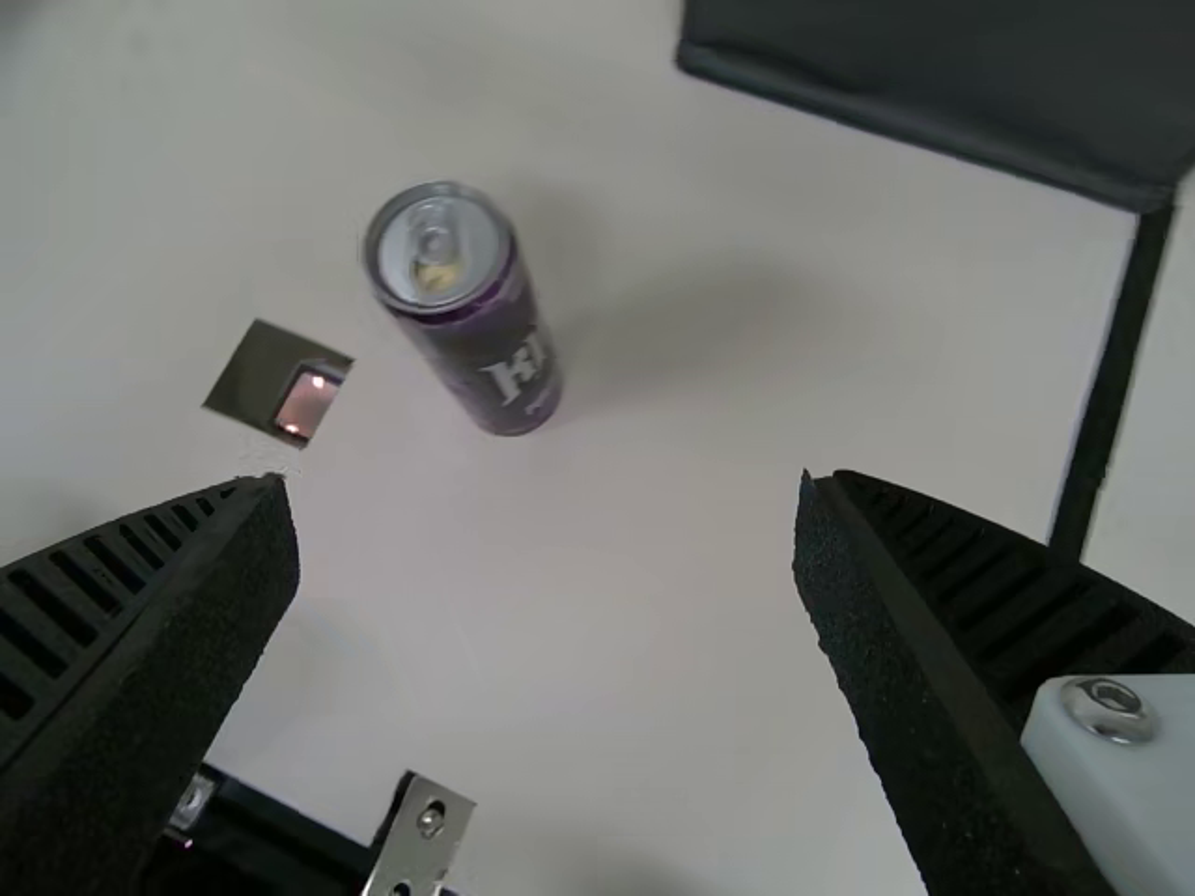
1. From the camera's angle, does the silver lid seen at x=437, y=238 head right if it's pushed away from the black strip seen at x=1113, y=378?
no
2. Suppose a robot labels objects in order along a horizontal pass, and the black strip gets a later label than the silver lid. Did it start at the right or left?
left
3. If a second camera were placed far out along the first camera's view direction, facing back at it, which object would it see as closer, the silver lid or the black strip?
the black strip
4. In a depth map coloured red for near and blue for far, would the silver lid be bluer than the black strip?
no
